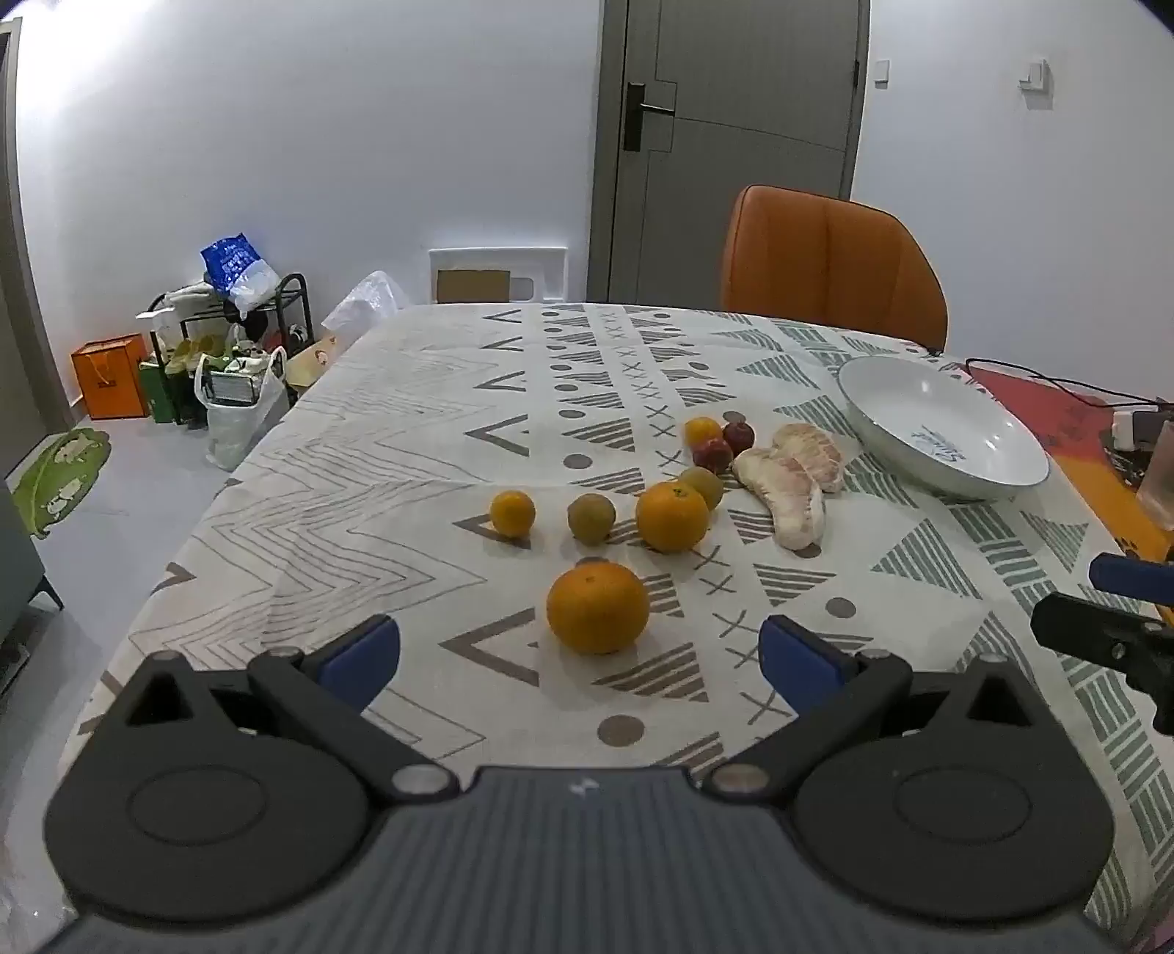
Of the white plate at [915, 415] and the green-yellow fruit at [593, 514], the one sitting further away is the white plate.
